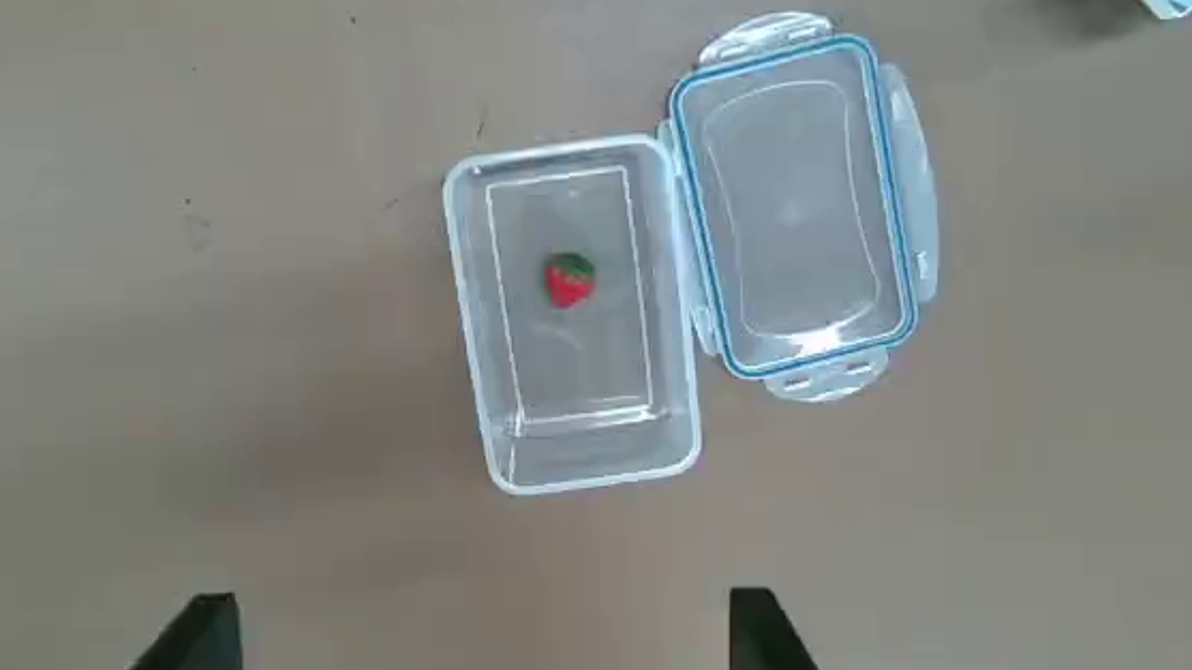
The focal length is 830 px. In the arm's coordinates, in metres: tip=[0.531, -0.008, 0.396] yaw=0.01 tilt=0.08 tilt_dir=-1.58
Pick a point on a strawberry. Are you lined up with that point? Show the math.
Strawberry: at (570, 279)
Spot straight below the gripper: (527, 272)
Offset right in the image ≈ 0.027 m
Offset up in the image ≈ -0.003 m
Image right, in the arm's axes = (cos(yaw), sin(yaw)) = (cos(0.01), sin(0.01)) = (1.000, 0.010)
Image up, in the arm's axes = (-sin(yaw), cos(yaw)) = (-0.010, 1.000)
Move = offset right × image right + offset up × image up = 0.027 × (1.000, 0.010) + (-0.003) × (-0.010, 1.000) = (0.027, -0.003) m
Goal = tip + move = (0.531, -0.008) + (0.027, -0.003) = (0.558, -0.011) m
Distance to move = √(0.027² + (-0.003)²) = 0.027 m
Lined up (within 0.02 m)? 0.027 ≥ 0.02, so no
